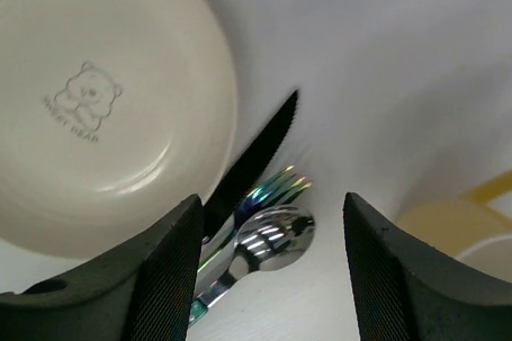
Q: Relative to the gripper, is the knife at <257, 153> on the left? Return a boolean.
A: true
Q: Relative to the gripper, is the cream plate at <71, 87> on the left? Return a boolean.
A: true
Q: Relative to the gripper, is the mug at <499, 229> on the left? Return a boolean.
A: false
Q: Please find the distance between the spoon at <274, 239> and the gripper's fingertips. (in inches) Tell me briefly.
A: The distance from the fingertips to the spoon at <274, 239> is 5.0 in.
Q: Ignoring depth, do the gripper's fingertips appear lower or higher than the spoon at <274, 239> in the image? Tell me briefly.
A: The gripper's fingertips are higher in the image.
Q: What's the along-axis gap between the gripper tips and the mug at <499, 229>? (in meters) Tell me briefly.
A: The approach depth from the fingertips to the mug at <499, 229> is about 0.018 m.
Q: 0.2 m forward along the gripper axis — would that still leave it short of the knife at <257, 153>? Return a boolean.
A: false
